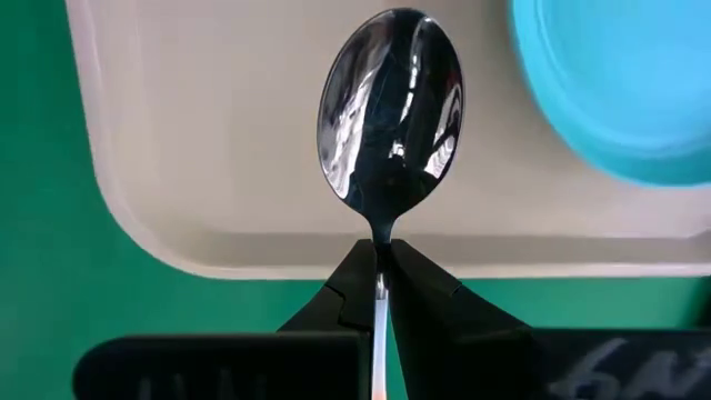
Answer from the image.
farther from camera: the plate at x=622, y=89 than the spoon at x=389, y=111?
yes
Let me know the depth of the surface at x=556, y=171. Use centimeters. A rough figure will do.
That's 24 cm.
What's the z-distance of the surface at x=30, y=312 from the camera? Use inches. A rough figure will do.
The surface at x=30, y=312 sits about 9 in away.
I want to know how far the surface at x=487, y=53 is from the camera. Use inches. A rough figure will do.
About 8 in.
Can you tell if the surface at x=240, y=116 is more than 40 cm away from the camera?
no
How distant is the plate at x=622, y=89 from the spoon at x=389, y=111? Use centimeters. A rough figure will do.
Best guess: 20 cm.
